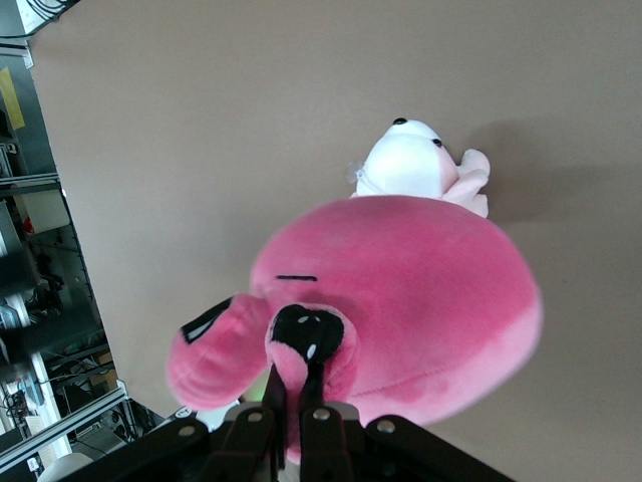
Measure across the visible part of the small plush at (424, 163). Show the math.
True size ≈ 11.4 cm
Edge pixels: (369, 155), (487, 174)
Apparent size = √((487 - 369)² + (174 - 155)²) = 120 px
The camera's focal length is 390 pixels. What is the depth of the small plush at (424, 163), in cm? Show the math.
Depth = focal length × true size / apparent size = 390 × 11.4 / 120 = 37.0 cm
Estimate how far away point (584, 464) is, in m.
0.51
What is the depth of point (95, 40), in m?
0.92
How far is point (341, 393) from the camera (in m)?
0.15
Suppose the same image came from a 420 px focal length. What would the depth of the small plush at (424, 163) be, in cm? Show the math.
Depth = focal length × true size / apparent size = 420 × 11.4 / 120 = 39.9 cm
